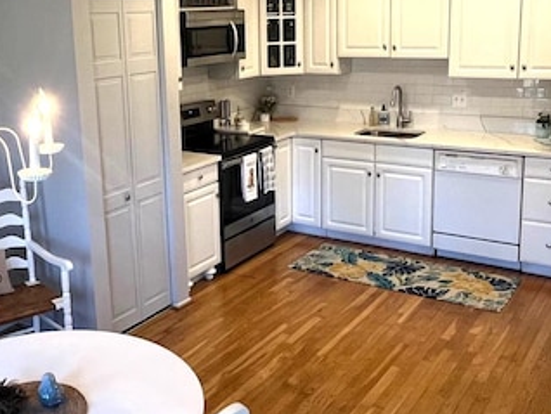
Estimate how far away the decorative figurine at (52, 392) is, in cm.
198.2
